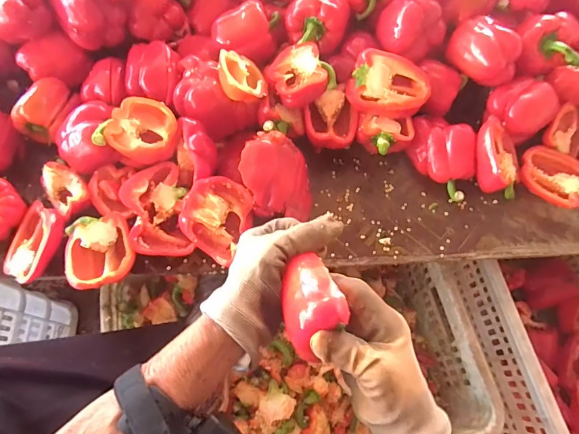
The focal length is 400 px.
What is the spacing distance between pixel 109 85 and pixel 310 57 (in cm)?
29.6

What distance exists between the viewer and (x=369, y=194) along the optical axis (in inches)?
22.89

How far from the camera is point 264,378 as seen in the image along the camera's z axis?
2.011ft

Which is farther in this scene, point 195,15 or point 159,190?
point 195,15

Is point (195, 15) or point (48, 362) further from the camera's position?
point (195, 15)

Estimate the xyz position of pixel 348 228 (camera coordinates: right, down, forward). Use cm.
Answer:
(8.5, 1.7, 56.0)

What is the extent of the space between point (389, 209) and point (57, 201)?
46.4 cm

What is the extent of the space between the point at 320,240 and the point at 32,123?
1.592ft

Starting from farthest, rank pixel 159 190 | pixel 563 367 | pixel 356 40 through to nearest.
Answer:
1. pixel 563 367
2. pixel 356 40
3. pixel 159 190

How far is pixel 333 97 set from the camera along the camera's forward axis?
582 mm

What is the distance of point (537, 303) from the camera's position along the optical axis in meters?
0.80

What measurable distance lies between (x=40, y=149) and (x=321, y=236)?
0.50 metres

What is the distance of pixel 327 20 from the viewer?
0.57m

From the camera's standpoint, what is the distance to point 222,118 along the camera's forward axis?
1.897ft

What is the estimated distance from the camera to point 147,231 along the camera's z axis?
525 millimetres

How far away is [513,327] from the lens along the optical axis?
0.56 meters

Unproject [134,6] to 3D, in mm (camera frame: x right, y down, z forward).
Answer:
(-236, -322, 613)

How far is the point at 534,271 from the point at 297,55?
0.64 meters

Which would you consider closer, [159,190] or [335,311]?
[335,311]

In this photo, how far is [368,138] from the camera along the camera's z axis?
0.57m

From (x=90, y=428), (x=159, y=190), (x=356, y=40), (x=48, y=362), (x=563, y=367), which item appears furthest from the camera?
(x=563, y=367)

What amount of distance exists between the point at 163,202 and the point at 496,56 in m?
0.50

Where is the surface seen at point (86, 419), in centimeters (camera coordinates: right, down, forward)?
(-15.0, 15.0, 29.9)
